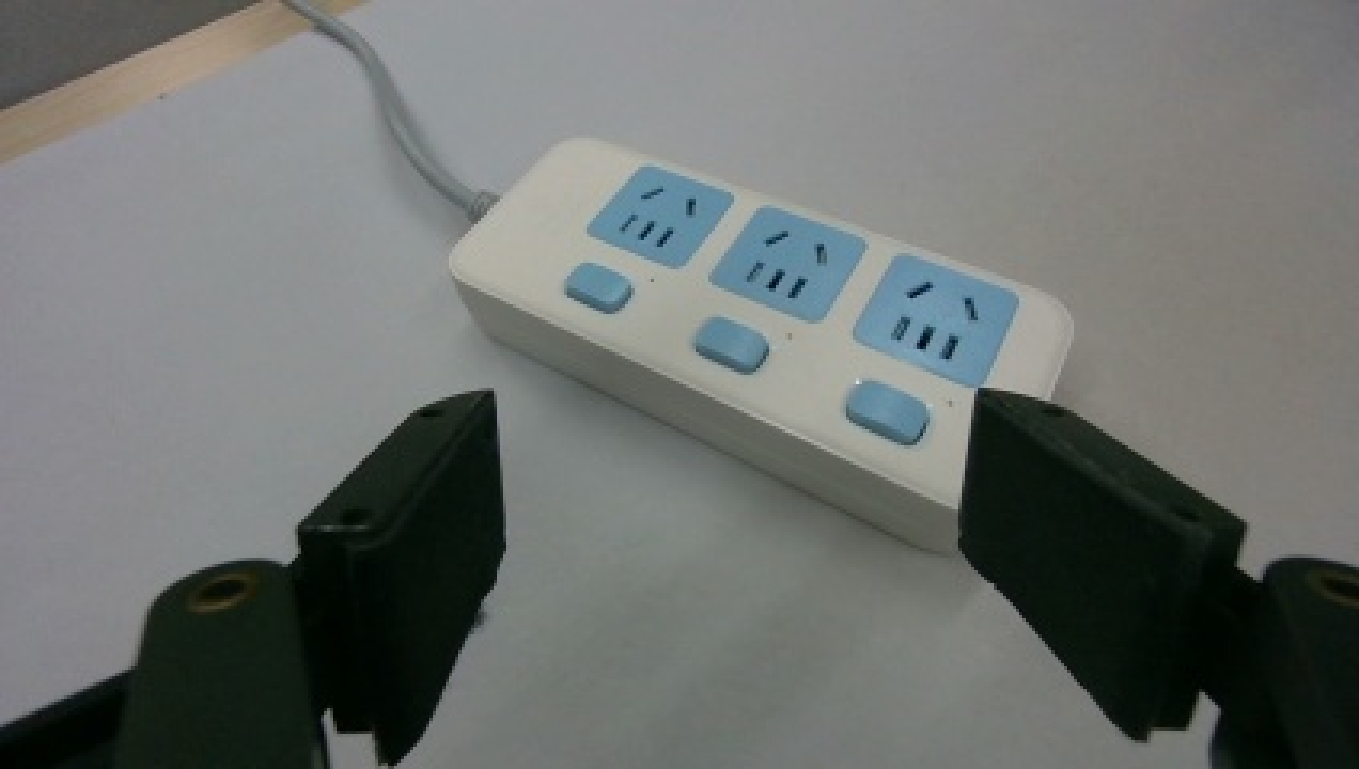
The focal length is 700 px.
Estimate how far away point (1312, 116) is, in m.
0.260
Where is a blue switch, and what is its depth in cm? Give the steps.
Location: (889, 411)
Endpoints: (849, 395), (926, 428)
Apparent size = sqrt((926 - 849)^2 + (428 - 395)^2) = 84 px
Real size: about 1.9 cm
Distance = focal length * real size / apparent size = 700 * 1.9 / 84 = 15.8 cm
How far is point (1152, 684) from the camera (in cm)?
7.0
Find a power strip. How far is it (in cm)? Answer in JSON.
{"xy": [809, 341], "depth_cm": 18.0}
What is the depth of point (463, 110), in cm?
29.3
